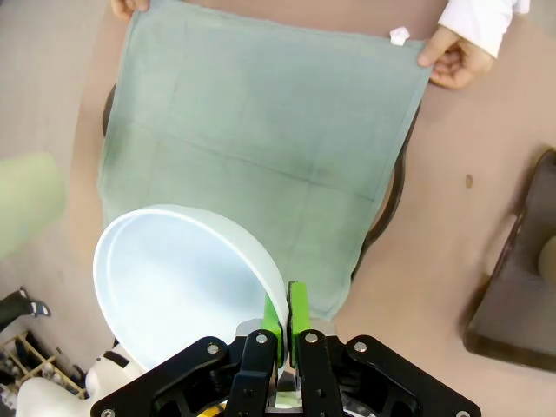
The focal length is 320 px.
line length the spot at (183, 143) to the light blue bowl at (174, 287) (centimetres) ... 29.4
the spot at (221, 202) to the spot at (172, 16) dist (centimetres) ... 29.1
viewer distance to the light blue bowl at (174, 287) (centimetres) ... 18.0
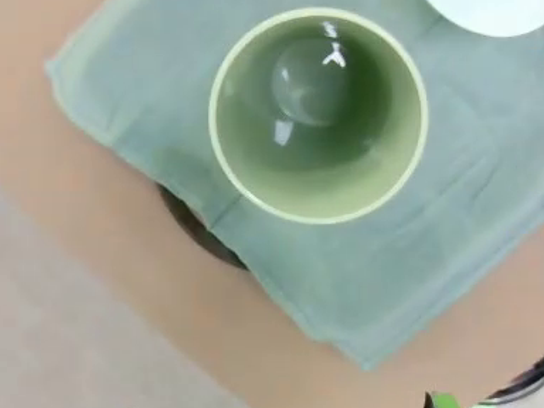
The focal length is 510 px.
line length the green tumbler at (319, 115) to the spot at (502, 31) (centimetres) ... 13.7
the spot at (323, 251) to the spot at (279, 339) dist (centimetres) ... 9.2
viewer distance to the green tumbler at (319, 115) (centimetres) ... 34.4
